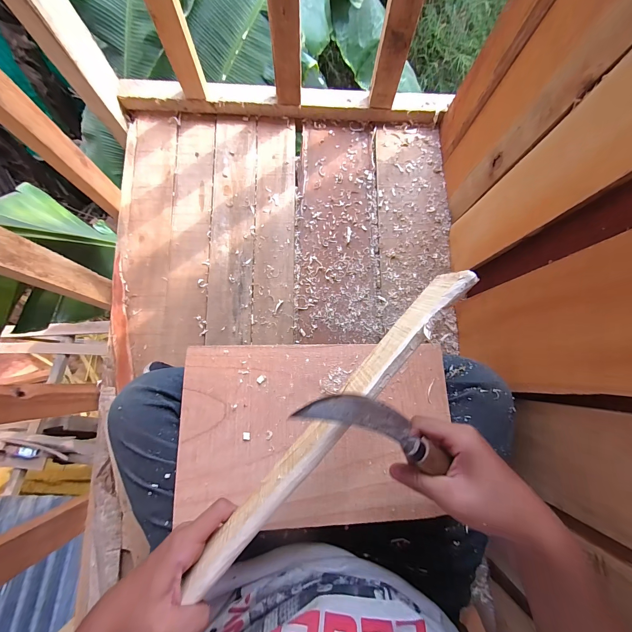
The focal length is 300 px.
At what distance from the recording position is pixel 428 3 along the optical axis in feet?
6.208

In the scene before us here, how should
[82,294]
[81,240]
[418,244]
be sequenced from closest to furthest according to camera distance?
[82,294]
[418,244]
[81,240]

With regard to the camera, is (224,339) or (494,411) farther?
(224,339)

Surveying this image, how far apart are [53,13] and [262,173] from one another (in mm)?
398

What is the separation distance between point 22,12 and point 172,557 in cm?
76.8

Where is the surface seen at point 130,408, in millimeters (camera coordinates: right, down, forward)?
(-219, 109, 354)

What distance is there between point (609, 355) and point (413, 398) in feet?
0.670

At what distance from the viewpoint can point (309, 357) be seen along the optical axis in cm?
38.2

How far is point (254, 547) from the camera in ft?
1.226

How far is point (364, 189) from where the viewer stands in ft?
2.193

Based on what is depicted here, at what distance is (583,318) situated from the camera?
0.343 m

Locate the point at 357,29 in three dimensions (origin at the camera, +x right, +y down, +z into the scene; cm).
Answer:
(17.9, -122.8, 128.5)

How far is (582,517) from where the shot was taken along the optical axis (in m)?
0.342

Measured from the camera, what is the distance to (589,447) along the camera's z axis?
330 millimetres

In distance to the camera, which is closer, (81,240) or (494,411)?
(494,411)

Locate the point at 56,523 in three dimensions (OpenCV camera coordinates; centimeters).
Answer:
(-40.8, 32.7, 47.2)

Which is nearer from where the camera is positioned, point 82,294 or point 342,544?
point 342,544

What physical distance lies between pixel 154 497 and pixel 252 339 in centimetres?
30.7

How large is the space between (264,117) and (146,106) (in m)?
0.253

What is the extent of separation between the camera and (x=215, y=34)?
46.24 inches

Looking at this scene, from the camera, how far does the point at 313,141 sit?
0.684 meters

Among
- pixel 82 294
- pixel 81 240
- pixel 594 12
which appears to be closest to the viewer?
pixel 594 12

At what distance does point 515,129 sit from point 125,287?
2.416 ft
